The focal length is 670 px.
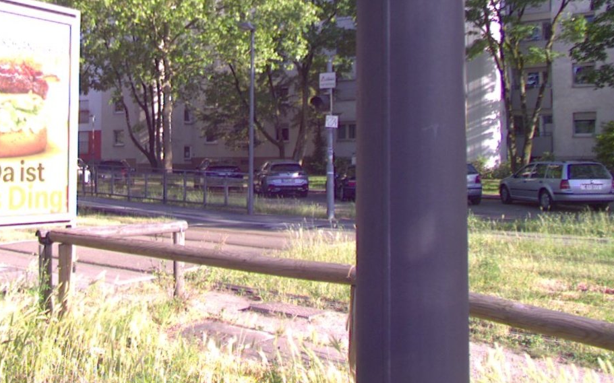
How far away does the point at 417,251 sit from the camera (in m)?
10.6

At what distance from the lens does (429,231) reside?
467 inches

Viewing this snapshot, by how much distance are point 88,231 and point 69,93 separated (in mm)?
1612

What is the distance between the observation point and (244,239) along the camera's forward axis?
468 inches

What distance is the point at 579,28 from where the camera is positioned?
34.3m

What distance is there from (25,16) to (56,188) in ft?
4.96

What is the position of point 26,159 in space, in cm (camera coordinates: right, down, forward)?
(-242, -26, 551)

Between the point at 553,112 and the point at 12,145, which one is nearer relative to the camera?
the point at 12,145

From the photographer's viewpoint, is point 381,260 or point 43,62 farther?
point 381,260

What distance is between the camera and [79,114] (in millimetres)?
6127

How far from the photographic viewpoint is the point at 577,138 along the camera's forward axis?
41.9 m

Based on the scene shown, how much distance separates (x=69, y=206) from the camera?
5952 mm

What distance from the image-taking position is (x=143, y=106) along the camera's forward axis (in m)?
43.2

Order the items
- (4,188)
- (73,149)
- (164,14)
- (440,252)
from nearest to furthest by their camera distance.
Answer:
(4,188), (73,149), (440,252), (164,14)

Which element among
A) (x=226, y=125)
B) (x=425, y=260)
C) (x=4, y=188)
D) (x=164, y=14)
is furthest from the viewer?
(x=226, y=125)

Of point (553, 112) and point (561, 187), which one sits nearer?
point (561, 187)

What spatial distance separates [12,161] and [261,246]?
5904 millimetres

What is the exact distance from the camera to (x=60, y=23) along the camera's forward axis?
227 inches

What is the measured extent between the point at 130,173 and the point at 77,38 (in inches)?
517

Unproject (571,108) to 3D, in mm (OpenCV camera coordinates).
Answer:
(14613, -4680, 41933)

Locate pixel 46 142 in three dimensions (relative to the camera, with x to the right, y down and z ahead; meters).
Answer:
(-2.28, -0.41, 5.63)

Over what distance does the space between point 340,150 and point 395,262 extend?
1532 inches

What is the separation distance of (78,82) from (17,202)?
4.18ft
